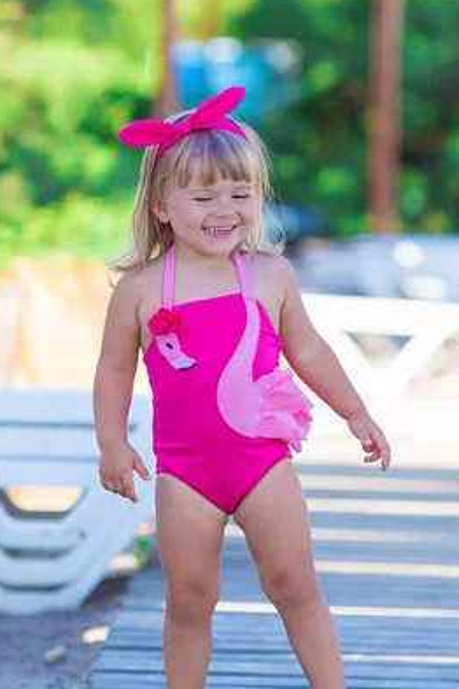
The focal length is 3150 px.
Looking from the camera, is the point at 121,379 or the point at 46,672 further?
the point at 46,672

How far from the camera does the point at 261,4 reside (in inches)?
1292

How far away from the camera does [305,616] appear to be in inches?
215

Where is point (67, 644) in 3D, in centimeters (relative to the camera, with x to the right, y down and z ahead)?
(-42, 77, 806)

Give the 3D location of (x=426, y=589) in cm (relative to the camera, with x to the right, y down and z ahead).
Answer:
(53, 65, 840)

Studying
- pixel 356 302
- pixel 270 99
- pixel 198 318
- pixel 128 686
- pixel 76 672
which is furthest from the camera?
pixel 270 99

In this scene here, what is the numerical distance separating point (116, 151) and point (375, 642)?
1644cm

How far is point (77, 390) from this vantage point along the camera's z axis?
353 inches

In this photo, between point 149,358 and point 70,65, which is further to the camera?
point 70,65

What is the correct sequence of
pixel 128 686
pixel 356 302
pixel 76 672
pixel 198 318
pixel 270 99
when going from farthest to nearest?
pixel 270 99 → pixel 356 302 → pixel 76 672 → pixel 128 686 → pixel 198 318

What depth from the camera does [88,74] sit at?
21004mm

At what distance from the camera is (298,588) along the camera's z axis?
5423 millimetres

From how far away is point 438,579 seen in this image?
8.64 meters

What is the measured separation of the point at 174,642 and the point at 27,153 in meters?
16.0

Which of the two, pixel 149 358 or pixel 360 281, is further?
pixel 360 281

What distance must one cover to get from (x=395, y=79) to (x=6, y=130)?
244 inches

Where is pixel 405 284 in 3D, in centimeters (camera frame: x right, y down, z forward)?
(117, -40, 2096)

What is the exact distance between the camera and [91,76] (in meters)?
21.1

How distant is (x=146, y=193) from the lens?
18.4ft

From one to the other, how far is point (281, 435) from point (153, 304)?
33 centimetres

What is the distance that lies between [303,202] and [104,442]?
2661 centimetres

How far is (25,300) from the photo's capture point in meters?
13.1

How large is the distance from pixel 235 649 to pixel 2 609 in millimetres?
1792
